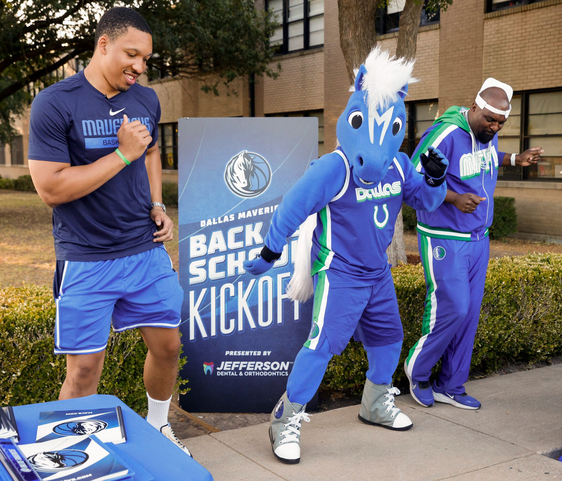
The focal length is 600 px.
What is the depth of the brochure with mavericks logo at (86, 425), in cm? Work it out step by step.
Edges: (38, 425), (124, 425)
Real span ≈ 22.3 cm
Apparent span = 124 − 38 = 86 px
Distance from the camera = focal length × real span ÷ apparent span = 600 × 22.3 ÷ 86 = 155.6 cm
